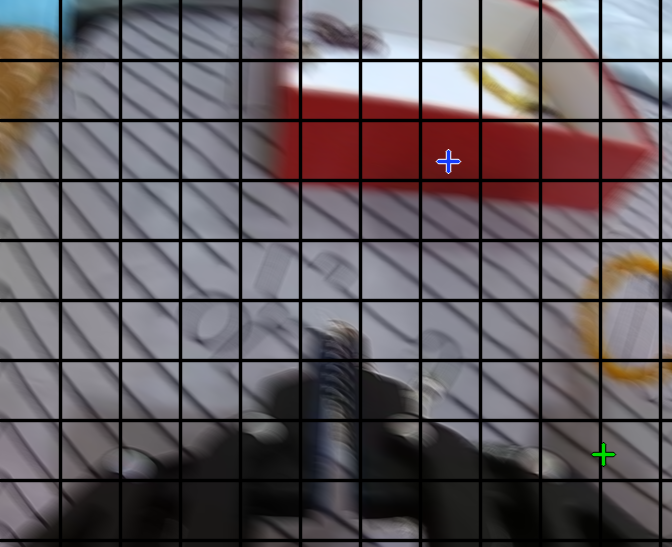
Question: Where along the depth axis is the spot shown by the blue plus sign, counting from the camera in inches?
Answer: 8.4 inches or so.

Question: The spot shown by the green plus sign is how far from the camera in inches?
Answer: 7.0 inches.

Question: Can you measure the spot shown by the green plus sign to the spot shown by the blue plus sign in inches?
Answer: It comes to 7.1 inches.

